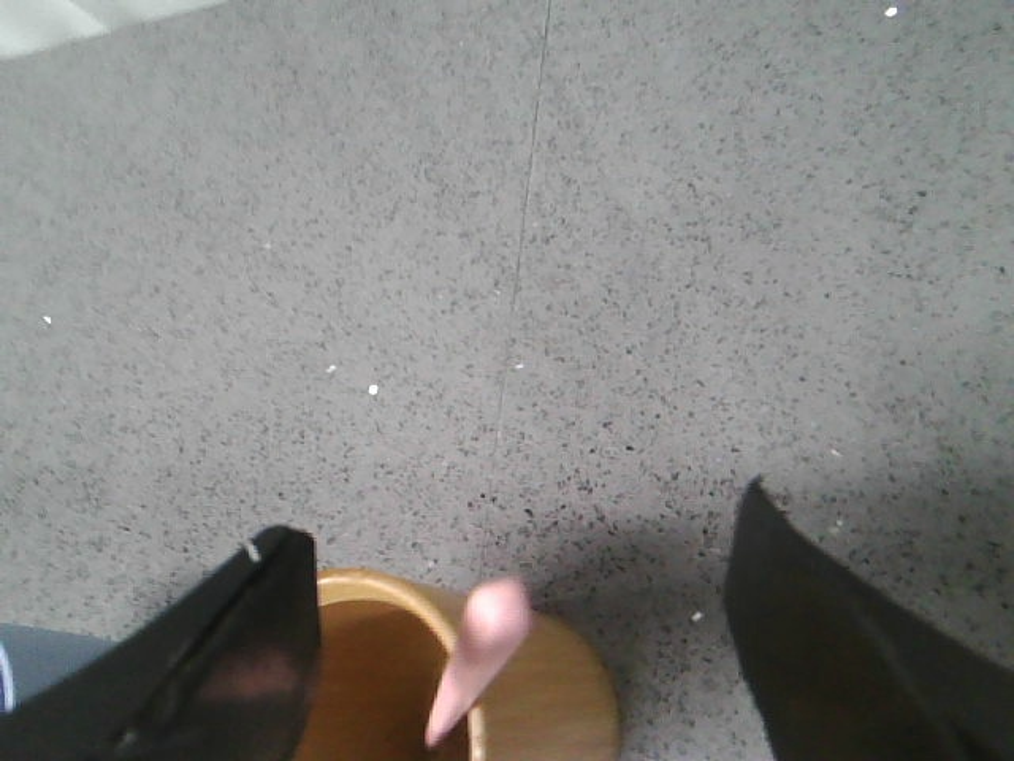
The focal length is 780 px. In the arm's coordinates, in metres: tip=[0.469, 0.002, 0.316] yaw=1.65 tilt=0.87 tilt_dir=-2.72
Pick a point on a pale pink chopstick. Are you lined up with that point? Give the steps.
Pale pink chopstick: at (495, 630)
Spot straight below the gripper: (727, 669)
Gap right in the image ≈ -0.032 m
Gap up in the image ≈ 0.002 m
Image right, in the arm's axes = (cos(yaw), sin(yaw)) = (cos(1.65), sin(1.65)) = (-0.079, 0.997)
Image up, in the arm's axes = (-sin(yaw), cos(yaw)) = (-0.997, -0.079)
Move = gap right * image right + gap up * image up = -0.032 * (-0.079, 0.997) + 0.002 * (-0.997, -0.079) = (0.001, -0.032) m
New position = tip + move = (0.469, 0.002) + (0.001, -0.032) = (0.470, -0.030) m
Length of the move = sqrt(0.001^2 + (-0.032)^2) = 0.032 m
Lined up (within 0.02 m)? 0.032 >= 0.02, so no
